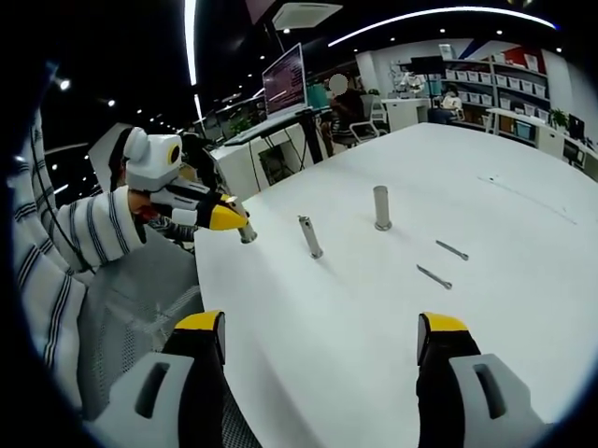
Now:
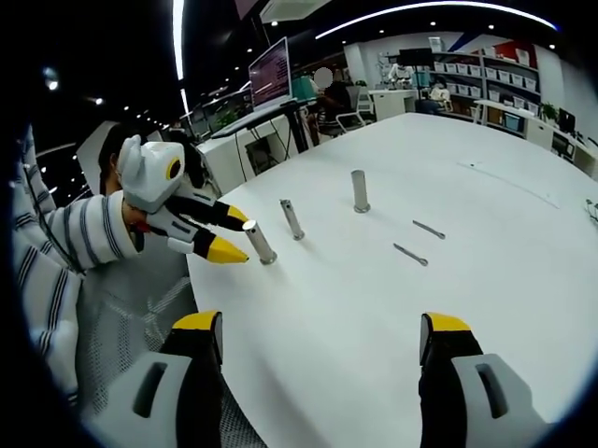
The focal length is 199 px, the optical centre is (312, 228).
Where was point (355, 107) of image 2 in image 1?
[369, 116]
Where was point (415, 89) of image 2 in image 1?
[427, 97]
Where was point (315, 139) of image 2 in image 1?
[329, 148]
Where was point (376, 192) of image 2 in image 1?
[396, 208]
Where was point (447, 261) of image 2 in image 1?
[470, 284]
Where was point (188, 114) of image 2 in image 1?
[201, 119]
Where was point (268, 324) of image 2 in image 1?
[284, 348]
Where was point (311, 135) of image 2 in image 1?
[325, 144]
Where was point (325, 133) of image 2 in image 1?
[339, 142]
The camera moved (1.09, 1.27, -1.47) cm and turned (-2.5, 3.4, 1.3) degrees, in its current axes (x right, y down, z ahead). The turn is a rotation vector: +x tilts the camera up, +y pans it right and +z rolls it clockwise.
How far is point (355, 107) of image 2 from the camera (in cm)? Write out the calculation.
Same point in image 1: (369, 116)
Lens distortion: too large to triangulate
Depth by eye ≈ 197.4 cm
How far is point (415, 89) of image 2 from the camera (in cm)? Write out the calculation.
Same point in image 1: (427, 97)
Lens distortion: too large to triangulate
Depth by eye ≈ 264.9 cm
